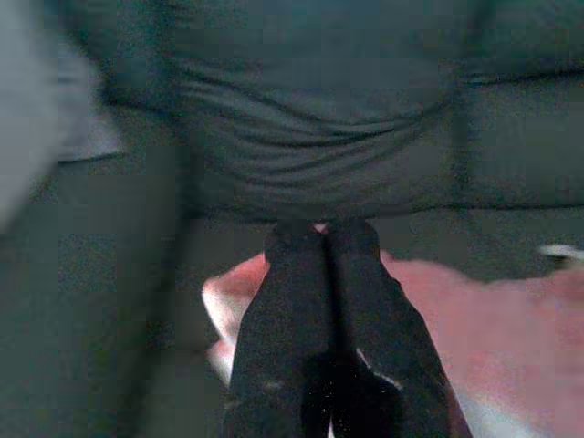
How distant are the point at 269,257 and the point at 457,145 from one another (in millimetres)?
709

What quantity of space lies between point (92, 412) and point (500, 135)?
0.744 metres

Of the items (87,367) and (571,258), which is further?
(571,258)

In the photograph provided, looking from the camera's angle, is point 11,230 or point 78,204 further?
point 78,204

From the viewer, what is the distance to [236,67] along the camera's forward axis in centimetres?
55.8

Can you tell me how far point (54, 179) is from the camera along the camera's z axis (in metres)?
0.455

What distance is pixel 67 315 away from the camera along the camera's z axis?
34.6cm

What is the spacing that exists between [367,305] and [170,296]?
1.604ft

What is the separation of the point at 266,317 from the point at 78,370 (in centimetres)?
34.4

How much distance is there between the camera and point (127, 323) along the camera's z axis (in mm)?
398

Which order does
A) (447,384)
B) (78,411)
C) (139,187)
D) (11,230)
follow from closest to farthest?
1. (447,384)
2. (78,411)
3. (11,230)
4. (139,187)

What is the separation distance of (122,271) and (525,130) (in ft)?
2.340

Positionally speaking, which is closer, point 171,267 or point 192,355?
point 192,355

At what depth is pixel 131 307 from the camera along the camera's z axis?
412 mm

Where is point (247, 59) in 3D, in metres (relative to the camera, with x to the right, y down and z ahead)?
(-0.070, -0.238, 0.550)

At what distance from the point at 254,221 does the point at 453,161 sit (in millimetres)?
389

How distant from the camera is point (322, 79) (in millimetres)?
566

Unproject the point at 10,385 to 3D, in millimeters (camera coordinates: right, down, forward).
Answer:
(-224, 131, 291)

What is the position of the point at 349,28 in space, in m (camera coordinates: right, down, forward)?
(0.080, -0.279, 0.539)

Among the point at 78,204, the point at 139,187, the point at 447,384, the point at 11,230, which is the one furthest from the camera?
the point at 139,187

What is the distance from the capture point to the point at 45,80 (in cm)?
44.9

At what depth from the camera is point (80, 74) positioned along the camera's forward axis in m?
0.538

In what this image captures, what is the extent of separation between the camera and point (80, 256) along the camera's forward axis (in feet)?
1.287
